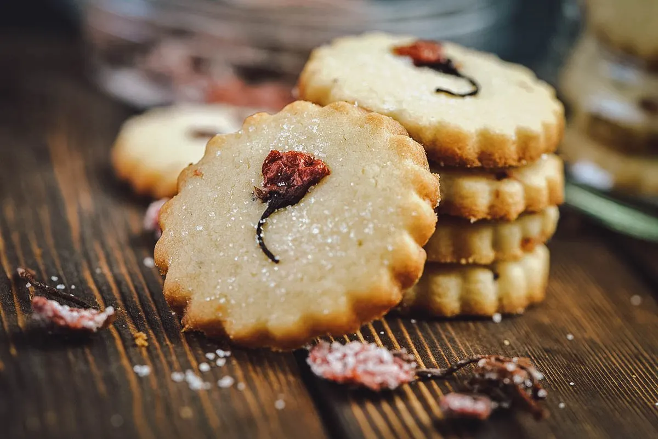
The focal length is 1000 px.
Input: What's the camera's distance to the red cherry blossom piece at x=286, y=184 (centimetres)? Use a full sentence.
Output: Seen from the camera, the red cherry blossom piece at x=286, y=184 lies at a depth of 18.8cm.
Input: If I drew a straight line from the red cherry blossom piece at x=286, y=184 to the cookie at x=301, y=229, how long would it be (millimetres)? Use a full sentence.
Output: The estimated distance from the cookie at x=301, y=229 to the red cherry blossom piece at x=286, y=184 is 9mm.
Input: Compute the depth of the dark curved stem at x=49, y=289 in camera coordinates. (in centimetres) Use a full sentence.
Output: The dark curved stem at x=49, y=289 lies at roughly 19.6cm from the camera.
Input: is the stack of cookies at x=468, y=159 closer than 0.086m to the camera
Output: no
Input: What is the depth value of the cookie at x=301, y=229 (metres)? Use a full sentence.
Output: The estimated depth of the cookie at x=301, y=229 from the camera is 0.185m.
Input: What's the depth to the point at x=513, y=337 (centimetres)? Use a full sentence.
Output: The depth of the point at x=513, y=337 is 20.8cm.
